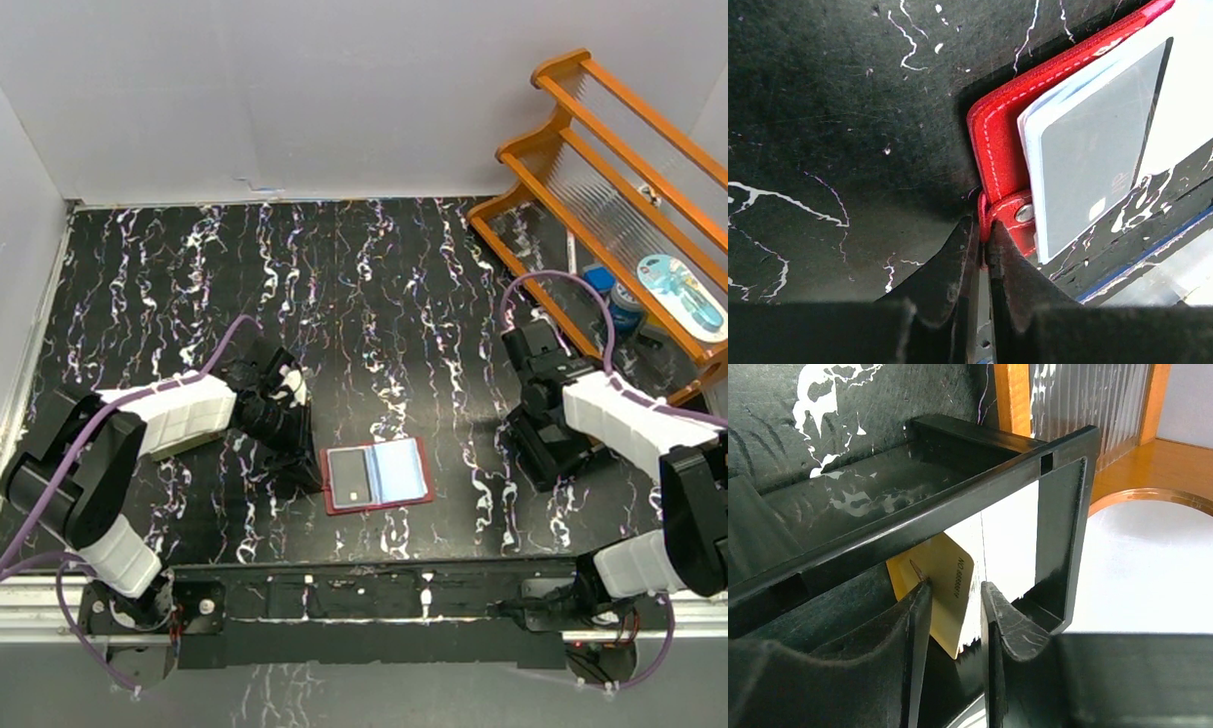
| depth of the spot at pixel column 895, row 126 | 10.2 cm |
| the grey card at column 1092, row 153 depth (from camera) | 14.4 cm |
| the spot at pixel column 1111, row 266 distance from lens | 31.5 cm |
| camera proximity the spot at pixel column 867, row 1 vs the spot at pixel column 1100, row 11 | the spot at pixel column 867, row 1 |
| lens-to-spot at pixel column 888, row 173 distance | 11.3 cm |
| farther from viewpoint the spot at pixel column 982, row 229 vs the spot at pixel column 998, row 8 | the spot at pixel column 982, row 229 |
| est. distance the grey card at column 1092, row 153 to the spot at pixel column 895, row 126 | 7.3 cm |
